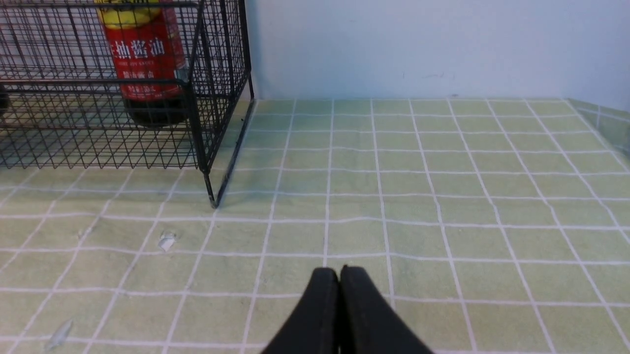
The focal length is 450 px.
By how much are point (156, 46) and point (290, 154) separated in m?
0.16

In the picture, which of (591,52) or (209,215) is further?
(591,52)

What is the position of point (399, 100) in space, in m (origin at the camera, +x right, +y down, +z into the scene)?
(0.096, -0.108, 0.569)

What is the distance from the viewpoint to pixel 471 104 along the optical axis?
0.55 meters

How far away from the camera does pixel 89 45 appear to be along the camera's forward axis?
0.55 meters

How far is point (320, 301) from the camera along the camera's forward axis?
0.311 feet

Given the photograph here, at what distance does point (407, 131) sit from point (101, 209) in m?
0.32

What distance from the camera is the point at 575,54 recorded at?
20.94 inches

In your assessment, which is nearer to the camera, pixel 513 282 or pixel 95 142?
pixel 513 282

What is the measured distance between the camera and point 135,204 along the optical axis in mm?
400

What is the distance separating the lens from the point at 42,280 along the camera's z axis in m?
0.33

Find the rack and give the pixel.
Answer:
(196,98)

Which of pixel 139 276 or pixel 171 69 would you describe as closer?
pixel 139 276

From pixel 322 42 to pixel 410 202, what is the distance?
24.6 cm

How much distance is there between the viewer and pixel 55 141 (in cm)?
48.6

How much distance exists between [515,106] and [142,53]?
421mm

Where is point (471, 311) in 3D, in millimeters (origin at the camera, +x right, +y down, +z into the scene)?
(98, 84, 298)

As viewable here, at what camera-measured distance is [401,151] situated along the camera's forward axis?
18.43 inches
